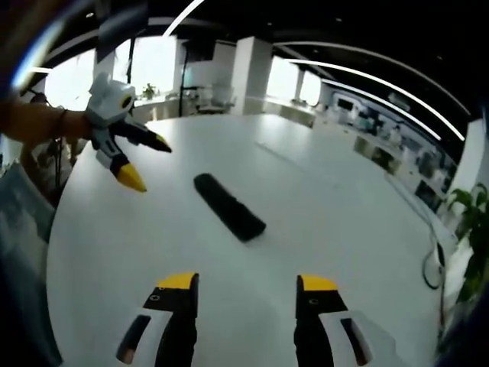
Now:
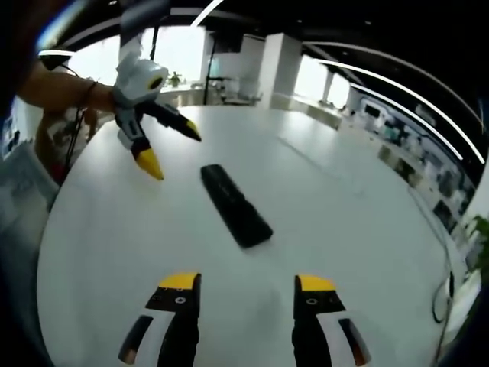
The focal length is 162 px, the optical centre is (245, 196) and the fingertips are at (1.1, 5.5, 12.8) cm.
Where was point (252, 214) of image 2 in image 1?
[245, 213]
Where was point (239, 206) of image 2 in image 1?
[233, 207]
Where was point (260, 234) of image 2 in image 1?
[255, 228]
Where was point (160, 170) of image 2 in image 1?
[142, 183]
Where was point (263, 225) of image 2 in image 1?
[257, 220]
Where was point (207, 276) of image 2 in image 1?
[204, 275]
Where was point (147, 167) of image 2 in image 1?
[128, 181]
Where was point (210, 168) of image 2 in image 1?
[201, 177]
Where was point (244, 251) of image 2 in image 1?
[243, 245]
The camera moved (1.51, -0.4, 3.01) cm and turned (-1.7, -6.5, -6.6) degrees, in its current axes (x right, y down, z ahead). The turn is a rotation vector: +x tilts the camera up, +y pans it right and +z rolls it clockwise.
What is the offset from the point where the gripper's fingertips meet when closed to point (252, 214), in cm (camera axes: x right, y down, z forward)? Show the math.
In image 1: (245, 213)
Lens distortion: small
Corrected for the turn = (245, 213) rotated by (1.7, 6.5, 6.6) degrees = (262, 209)
Shift in x = 262 - 252 = 10 px
Pixels from centre = 262 - 245 = 17 px
Depth = (focal length * move right - pixels from centre * move ahead) / shift = (162 * 1.51 - 17 * 3.01) / 10 = (244.62 - 51.17) / 10 = 193.45 / 10 = 19.3 cm
Right of the camera = (x - centre x) * depth / focal length = (252 - 245) * 19.3 / 162 = 0.8 cm
Down from the camera = (y - centre y) * depth / focal length = (214 - 196) * 19.3 / 162 = 2.1 cm
From the fingertips = (right, down, depth) - fingertips = (0.8, 2.1, 19.3) - (1.1, 5.5, 12.8) = (-0.3, -3.4, 6.5) cm
Is that point where the fingertips would close? no
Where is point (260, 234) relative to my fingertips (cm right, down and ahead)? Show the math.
In image 1: (255, 228)
Lens distortion: small
Corrected for the turn = (255, 228) rotated by (1.7, 6.5, 6.6) degrees = (270, 225)
Shift in x = 270 - 260 = 10 px
Pixels from centre = 270 - 245 = 25 px
Depth = (focal length * move right - pixels from centre * move ahead) / shift = (162 * 1.51 - 25 * 3.01) / 10 = (244.62 - 75.25) / 10 = 169.37 / 10 = 16.9 cm
Right of the camera = (x - centre x) * depth / focal length = (260 - 245) * 16.9 / 162 = 1.6 cm
Down from the camera = (y - centre y) * depth / focal length = (234 - 196) * 16.9 / 162 = 4.0 cm
From the fingertips = (right, down, depth) - fingertips = (1.6, 4.0, 16.9) - (1.1, 5.5, 12.8) = (0.5, -1.5, 4.1) cm
Is that point where the fingertips would close? no
